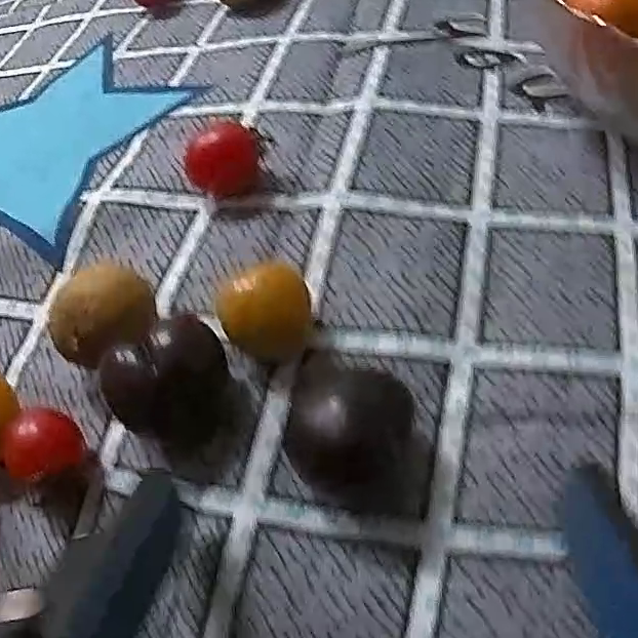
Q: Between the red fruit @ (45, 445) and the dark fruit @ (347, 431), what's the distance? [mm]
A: Roughly 69 mm.
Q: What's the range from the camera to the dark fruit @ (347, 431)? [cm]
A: Its depth is about 11.4 cm.
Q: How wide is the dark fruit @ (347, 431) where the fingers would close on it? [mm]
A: About 24 mm.
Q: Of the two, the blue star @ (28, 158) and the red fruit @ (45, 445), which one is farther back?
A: The more distant is the blue star.
